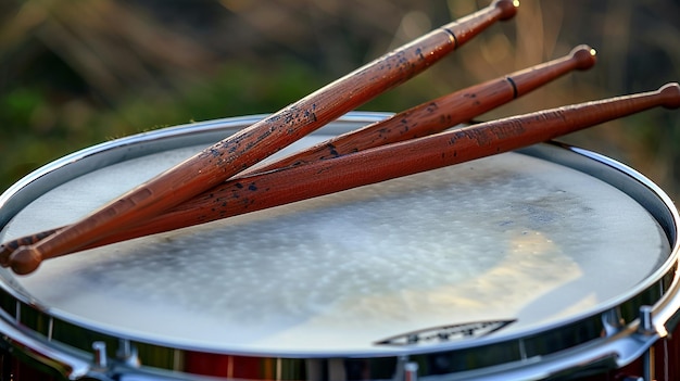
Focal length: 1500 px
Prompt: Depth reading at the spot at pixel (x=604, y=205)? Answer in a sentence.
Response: The distance between the lens and the spot at pixel (x=604, y=205) is 79.7 cm.

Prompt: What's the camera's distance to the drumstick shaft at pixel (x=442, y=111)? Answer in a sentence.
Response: The drumstick shaft at pixel (x=442, y=111) has a depth from the camera of 85.1 cm.

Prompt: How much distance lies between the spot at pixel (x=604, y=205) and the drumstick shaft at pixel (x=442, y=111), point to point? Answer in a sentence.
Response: distance from the spot at pixel (x=604, y=205) to the drumstick shaft at pixel (x=442, y=111) is roughly 11.2 cm

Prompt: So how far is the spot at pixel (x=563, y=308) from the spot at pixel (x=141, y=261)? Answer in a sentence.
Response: The distance separating the spot at pixel (x=563, y=308) and the spot at pixel (x=141, y=261) is roughly 20.3 cm.

